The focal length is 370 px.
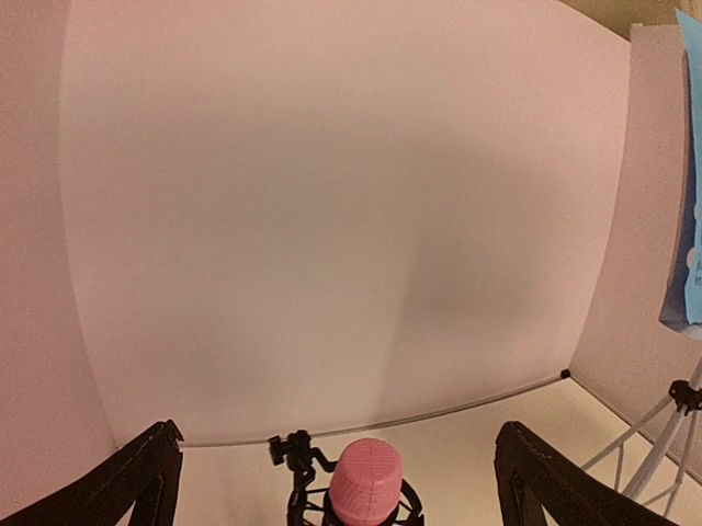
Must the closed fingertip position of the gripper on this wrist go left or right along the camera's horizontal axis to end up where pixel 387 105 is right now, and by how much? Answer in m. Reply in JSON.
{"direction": "right", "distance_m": 0.071}

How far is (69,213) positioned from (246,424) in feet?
1.571

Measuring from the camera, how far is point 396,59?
0.512m

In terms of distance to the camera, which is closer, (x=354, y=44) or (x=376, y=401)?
(x=354, y=44)

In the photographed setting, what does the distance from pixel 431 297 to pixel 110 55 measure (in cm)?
65.7

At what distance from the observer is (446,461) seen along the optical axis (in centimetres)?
61.3

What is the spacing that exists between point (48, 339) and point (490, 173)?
2.434ft

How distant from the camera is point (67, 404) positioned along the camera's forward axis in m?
0.395

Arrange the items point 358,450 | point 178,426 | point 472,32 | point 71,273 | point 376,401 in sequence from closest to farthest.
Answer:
point 358,450, point 71,273, point 472,32, point 178,426, point 376,401

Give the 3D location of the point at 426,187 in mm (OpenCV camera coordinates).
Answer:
(140, -112, 596)

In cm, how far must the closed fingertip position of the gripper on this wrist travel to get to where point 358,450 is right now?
12.5

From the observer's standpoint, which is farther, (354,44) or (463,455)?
(463,455)

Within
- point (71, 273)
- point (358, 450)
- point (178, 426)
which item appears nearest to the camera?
point (358, 450)

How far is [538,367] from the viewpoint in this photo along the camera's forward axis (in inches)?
33.82

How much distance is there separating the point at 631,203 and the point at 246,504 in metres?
1.047

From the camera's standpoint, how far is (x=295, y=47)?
1.528ft

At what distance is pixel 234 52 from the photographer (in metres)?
0.443

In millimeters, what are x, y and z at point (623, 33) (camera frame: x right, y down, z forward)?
(785, -619, 697)

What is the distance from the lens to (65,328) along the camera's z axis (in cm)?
42.8

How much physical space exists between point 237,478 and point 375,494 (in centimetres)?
48.1

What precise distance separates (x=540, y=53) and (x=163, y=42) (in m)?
0.656

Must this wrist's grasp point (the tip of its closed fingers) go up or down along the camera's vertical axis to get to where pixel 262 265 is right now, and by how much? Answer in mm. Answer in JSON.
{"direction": "up", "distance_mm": 38}

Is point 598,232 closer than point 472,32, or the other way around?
point 472,32

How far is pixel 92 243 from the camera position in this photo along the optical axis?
463 millimetres

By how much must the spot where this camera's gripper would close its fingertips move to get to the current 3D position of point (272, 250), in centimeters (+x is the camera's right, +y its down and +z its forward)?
(-10.2, -6.1, 46.1)

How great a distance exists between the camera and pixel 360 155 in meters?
0.546

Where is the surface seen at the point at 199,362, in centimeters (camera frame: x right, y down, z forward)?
(-23.6, 17.6, 57.4)
